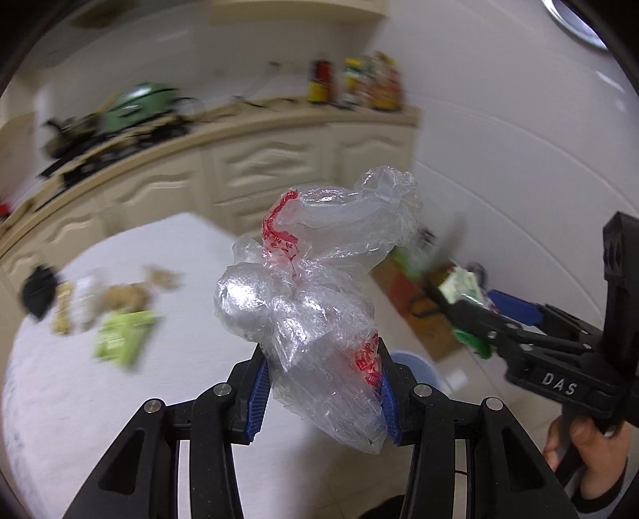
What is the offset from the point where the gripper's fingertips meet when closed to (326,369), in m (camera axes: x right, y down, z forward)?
(0.004, 0.002, -0.041)

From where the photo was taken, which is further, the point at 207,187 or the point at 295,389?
the point at 207,187

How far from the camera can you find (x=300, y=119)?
0.65 metres

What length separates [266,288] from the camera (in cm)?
10.2

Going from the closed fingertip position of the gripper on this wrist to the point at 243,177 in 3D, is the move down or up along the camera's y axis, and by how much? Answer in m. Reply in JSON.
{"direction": "up", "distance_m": 0.335}

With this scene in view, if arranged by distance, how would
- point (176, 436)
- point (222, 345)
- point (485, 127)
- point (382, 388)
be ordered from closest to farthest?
point (176, 436) → point (382, 388) → point (222, 345) → point (485, 127)

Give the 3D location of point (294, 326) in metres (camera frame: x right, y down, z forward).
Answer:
(-0.008, 0.021, 0.093)

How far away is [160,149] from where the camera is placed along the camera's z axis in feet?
1.93

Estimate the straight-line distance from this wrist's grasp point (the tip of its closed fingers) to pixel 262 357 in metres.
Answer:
0.04

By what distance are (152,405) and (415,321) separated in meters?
1.12

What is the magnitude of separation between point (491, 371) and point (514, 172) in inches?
30.82

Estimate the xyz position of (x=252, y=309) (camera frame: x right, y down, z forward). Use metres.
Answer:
(-0.026, 0.015, 0.098)

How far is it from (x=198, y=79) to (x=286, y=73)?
0.43 m

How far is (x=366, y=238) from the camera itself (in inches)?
4.90

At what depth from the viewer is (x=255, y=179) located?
29.58 inches

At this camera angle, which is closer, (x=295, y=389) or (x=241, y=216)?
(x=295, y=389)

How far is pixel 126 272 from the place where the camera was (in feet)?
1.05

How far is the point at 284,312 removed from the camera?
96 mm

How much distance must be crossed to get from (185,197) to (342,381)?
2.686 feet

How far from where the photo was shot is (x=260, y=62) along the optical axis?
87.1cm

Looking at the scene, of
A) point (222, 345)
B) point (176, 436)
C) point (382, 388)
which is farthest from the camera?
point (222, 345)

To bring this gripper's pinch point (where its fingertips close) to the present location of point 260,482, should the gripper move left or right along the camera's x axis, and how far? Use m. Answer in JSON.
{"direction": "left", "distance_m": 0.044}

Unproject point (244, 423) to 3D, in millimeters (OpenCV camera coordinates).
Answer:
(-22, 47, 65)

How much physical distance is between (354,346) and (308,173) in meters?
0.78

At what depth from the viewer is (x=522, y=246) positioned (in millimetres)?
595

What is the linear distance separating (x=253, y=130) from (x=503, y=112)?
0.80m

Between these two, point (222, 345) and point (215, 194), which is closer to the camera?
point (222, 345)
